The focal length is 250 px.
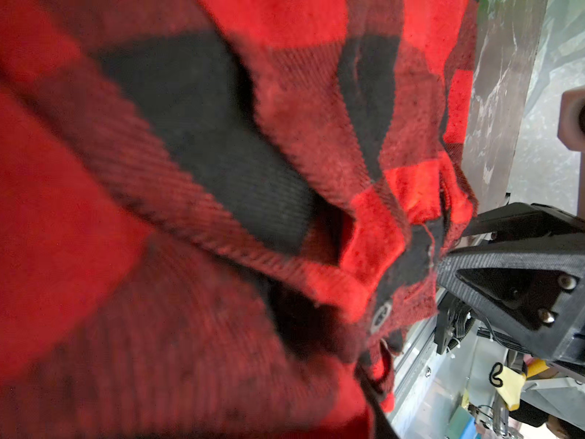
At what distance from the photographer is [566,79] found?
0.401 meters

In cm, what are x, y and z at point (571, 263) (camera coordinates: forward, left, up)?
(11.3, -13.8, -2.0)

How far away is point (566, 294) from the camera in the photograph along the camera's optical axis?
0.120 m

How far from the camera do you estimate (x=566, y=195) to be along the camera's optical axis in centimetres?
44.3

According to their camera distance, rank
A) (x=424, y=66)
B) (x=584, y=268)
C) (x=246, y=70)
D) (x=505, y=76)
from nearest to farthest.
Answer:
(x=246, y=70)
(x=424, y=66)
(x=584, y=268)
(x=505, y=76)

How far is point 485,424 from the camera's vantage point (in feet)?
1.847

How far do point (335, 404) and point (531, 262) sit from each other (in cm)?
13.3

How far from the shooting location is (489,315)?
138mm

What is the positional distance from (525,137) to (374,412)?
62.8 cm

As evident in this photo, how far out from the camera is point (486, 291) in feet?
0.455

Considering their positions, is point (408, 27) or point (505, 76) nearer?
point (408, 27)

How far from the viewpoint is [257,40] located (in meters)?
0.045

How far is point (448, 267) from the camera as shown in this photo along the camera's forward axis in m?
0.140

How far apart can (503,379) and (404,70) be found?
0.766 meters

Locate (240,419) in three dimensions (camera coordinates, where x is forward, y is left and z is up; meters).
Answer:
(0.047, 0.010, -0.035)

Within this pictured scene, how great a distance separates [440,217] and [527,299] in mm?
96

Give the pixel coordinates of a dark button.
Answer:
(381, 316)

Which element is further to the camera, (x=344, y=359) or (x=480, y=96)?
(x=480, y=96)
